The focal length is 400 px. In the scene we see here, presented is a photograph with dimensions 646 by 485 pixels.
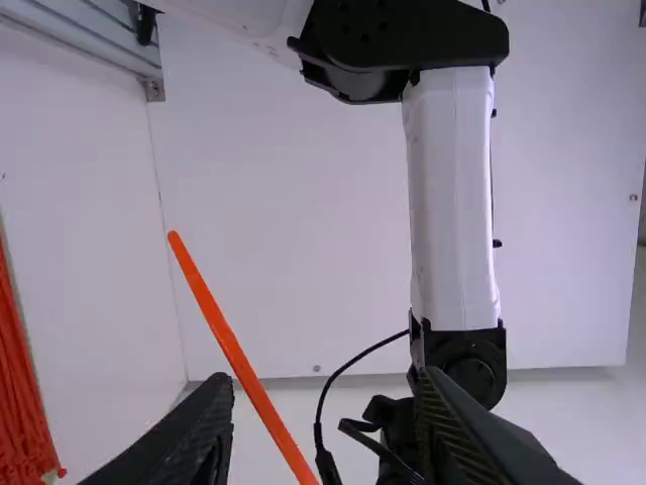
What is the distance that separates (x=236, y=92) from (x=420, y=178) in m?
0.604

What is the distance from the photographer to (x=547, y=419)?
0.771 meters

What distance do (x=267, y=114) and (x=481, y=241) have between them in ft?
1.992

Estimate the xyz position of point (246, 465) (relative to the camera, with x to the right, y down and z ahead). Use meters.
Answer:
(-0.137, 0.385, 0.694)

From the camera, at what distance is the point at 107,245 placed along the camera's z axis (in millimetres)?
627

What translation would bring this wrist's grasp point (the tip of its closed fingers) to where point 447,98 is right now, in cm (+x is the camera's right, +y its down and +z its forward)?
(8.1, -13.3, 16.5)

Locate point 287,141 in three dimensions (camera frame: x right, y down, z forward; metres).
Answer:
(-0.074, -0.210, 0.790)

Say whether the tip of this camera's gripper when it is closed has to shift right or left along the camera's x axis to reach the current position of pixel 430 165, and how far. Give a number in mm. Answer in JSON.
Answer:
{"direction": "right", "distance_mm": 72}

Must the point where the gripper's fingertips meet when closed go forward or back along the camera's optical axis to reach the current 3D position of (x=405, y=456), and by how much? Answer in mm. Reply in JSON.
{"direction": "forward", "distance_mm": 185}

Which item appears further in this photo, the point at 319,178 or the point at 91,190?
the point at 319,178

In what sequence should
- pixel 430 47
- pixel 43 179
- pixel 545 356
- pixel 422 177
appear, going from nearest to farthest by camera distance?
1. pixel 430 47
2. pixel 422 177
3. pixel 43 179
4. pixel 545 356

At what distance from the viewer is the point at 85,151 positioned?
1.899ft

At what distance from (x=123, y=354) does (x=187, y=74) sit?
1.742 ft

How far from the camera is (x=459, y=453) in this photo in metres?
0.070

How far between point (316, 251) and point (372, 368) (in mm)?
303

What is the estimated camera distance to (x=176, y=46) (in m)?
0.755

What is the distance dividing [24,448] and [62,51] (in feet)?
1.645

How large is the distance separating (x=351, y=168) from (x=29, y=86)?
0.525 metres

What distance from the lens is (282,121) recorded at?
781mm

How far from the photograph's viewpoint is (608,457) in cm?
67.8

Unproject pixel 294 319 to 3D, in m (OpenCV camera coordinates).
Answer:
(-0.066, 0.160, 0.876)

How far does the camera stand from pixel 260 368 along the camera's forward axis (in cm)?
90.6

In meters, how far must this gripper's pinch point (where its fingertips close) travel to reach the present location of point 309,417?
0.782

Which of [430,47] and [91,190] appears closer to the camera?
[430,47]

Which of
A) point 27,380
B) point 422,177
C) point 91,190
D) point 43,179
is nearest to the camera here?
point 422,177

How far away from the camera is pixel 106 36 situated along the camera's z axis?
1.923 feet

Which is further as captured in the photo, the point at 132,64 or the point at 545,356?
the point at 545,356
